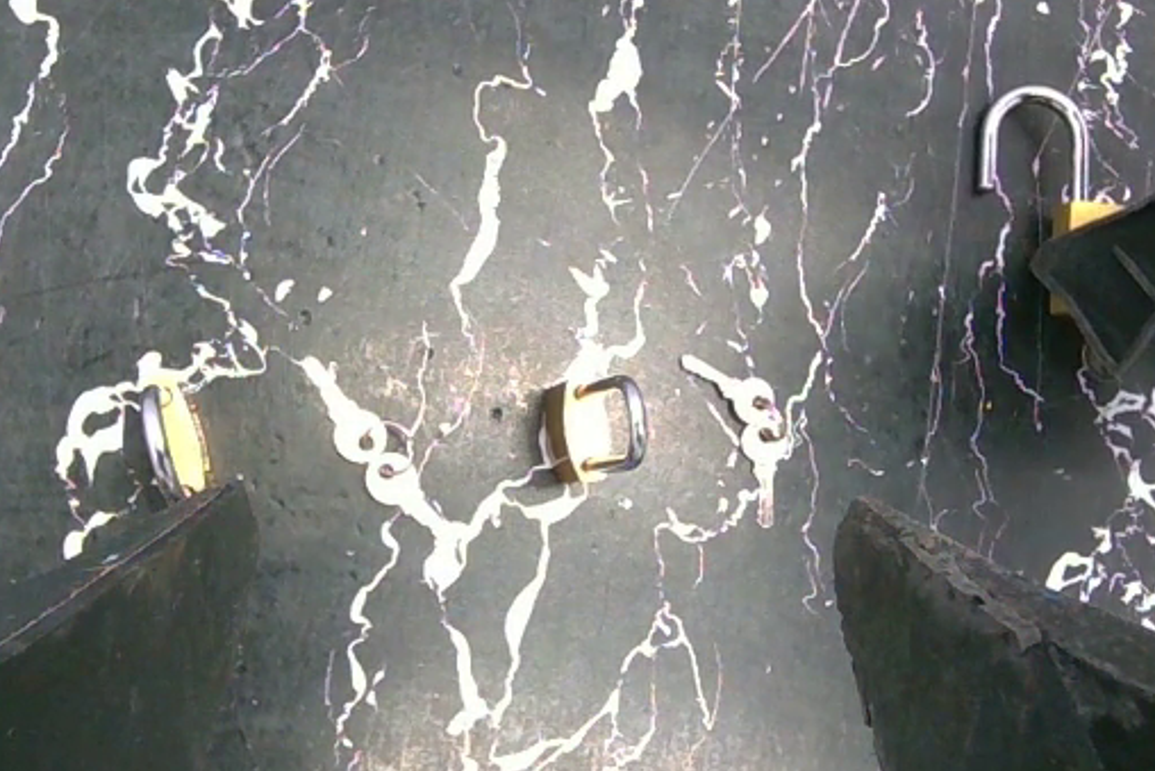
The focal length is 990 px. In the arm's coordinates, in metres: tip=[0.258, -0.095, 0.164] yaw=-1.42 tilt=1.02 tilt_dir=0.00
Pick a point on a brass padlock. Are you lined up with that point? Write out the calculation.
Brass padlock: at (580, 453)
Spot straight below the gripper: (425, 512)
Error right in the picture ~ 0.042 m
Error up in the picture ~ 0.016 m
Picture right, in the arm's axes = (cos(yaw), sin(yaw)) = (cos(-1.42), sin(-1.42)) = (0.150, -0.989)
Picture up, in the arm's axes = (-sin(yaw), cos(yaw)) = (0.989, 0.150)
Move = error right * picture right + error up * picture up = 0.042 * (0.150, -0.989) + 0.016 * (0.989, 0.150) = (0.022, -0.039) m
New position = tip + move = (0.258, -0.095) + (0.022, -0.039) = (0.280, -0.134) m
Distance to move = sqrt(0.022**2 + (-0.039)**2) = 0.045 m
Lined up (within 0.02 m)? 0.045 >= 0.02, so no
